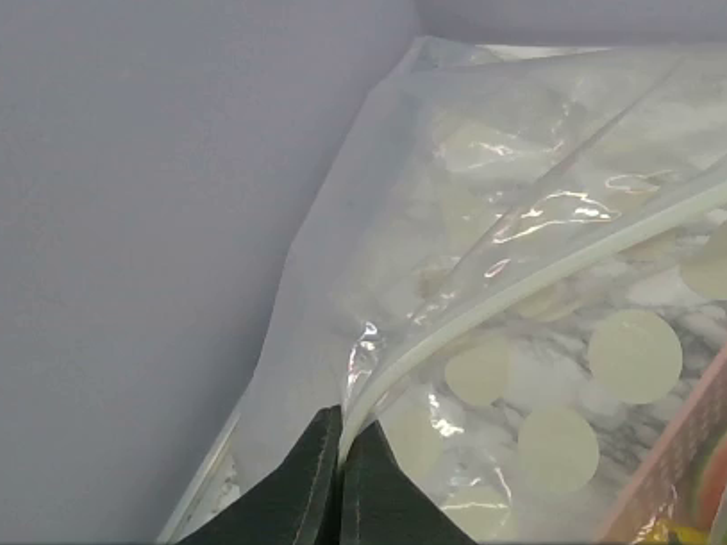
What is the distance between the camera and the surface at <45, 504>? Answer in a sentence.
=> It's about 0.481 m away.
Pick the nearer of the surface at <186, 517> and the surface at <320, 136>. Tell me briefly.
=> Looks like the surface at <186, 517>.
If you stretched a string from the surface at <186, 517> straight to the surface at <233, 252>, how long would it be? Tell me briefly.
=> Roughly 0.220 m in a straight line.
